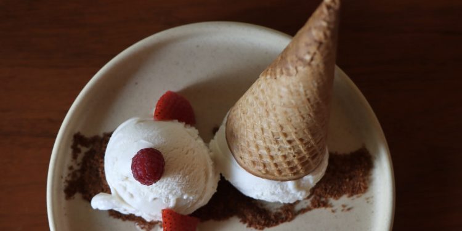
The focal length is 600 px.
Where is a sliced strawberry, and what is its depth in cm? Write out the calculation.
Location: (174, 108)
Edge pixels: (157, 103), (193, 114)
Size in the image = sqrt((193 - 157)^2 + (114 - 103)^2) = 38 px
Actual size ≈ 2.2 cm
Distance = focal length * actual size / size in the image = 600 * 2.2 / 38 = 34.7 cm
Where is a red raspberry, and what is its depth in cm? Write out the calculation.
Location: (148, 166)
Edge pixels: (143, 184), (151, 148)
Size in the image = sqrt((151 - 143)^2 + (184 - 148)^2) = 37 px
Actual size ≈ 1.9 cm
Distance = focal length * actual size / size in the image = 600 * 1.9 / 37 = 30.8 cm
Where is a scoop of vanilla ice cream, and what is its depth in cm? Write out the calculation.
Location: (175, 179)
Edge pixels: (106, 175), (213, 164)
Size in the image = sqrt((213 - 106)^2 + (175 - 164)^2) = 108 px
Actual size ≈ 5.8 cm
Distance = focal length * actual size / size in the image = 600 * 5.8 / 108 = 32.2 cm
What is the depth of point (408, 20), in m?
0.395
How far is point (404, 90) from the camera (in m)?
0.387
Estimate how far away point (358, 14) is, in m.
0.394
